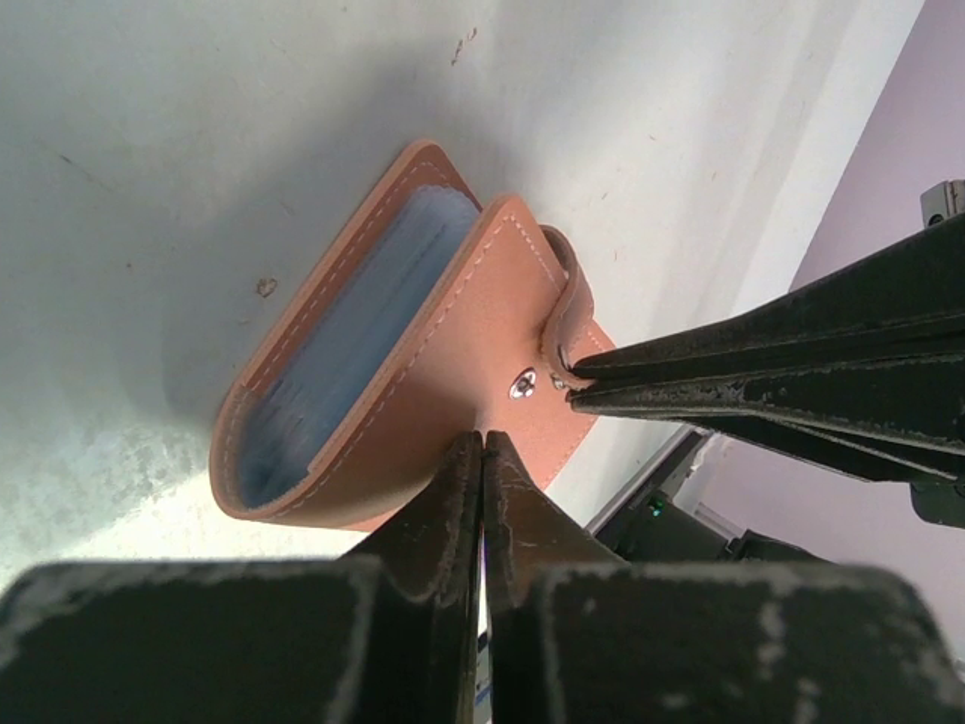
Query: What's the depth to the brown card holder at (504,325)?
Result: 12.8 cm.
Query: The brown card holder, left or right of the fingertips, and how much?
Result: 0.5 cm to the right.
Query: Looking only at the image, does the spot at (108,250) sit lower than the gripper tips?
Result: No.
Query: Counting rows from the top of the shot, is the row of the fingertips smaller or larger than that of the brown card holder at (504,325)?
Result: Larger.
